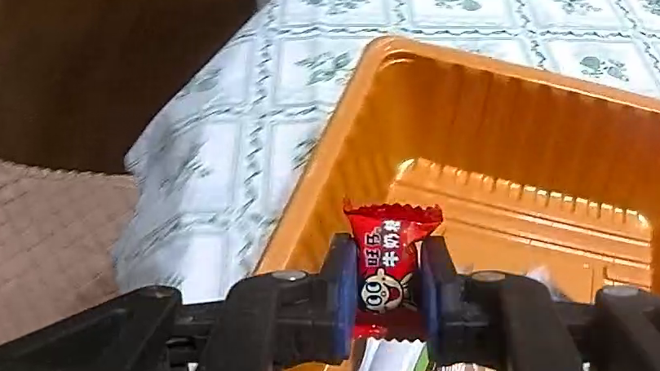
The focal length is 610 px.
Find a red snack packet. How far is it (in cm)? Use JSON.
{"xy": [387, 230], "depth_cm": 14.3}
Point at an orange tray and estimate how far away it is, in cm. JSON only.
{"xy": [600, 186], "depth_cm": 33.6}
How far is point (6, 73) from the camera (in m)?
1.49
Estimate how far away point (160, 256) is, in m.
0.31
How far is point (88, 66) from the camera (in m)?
1.53
